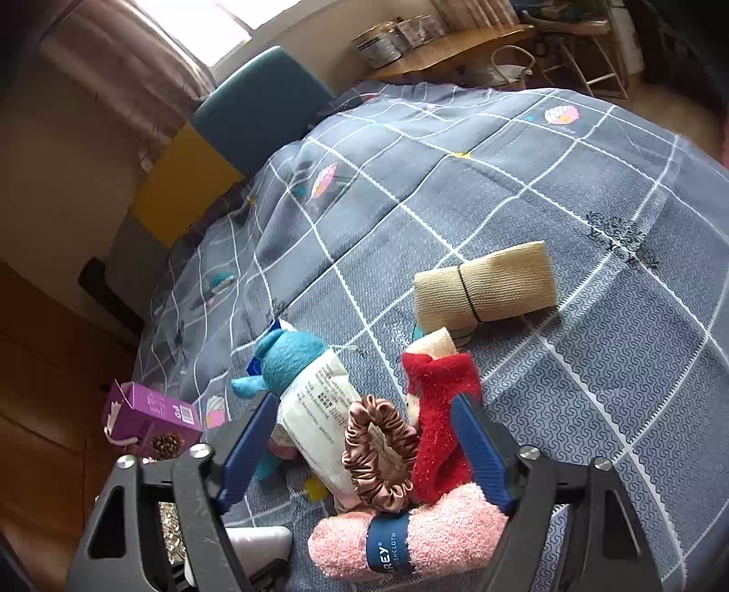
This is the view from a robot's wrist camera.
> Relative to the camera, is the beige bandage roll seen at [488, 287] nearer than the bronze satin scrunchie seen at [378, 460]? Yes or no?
No.
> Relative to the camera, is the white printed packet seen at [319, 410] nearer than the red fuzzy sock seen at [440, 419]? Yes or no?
No.
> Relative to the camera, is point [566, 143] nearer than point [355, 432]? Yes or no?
No.
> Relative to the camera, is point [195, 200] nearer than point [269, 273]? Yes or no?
No.
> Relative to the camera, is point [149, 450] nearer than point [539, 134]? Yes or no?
No.
